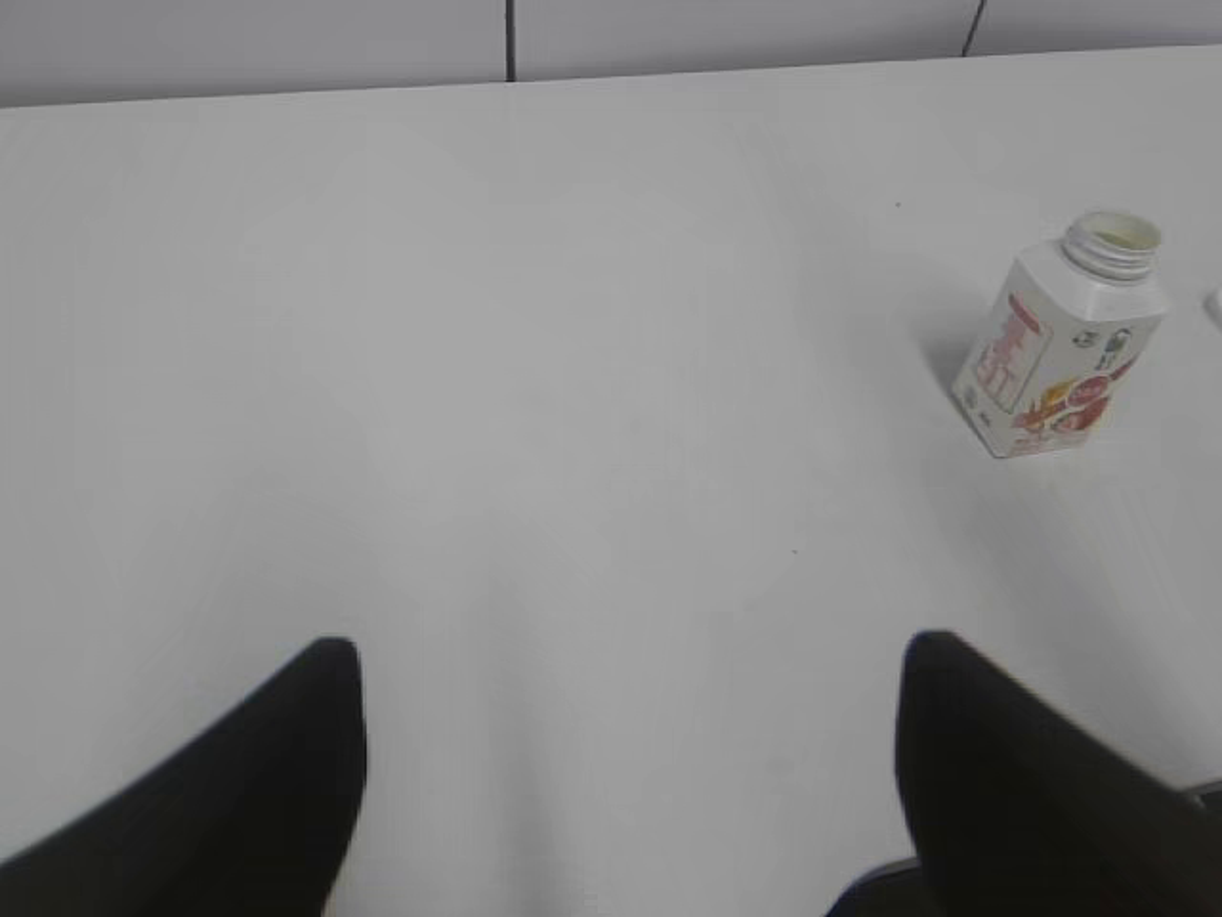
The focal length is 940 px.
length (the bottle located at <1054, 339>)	0.125 meters
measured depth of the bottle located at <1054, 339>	0.422 meters
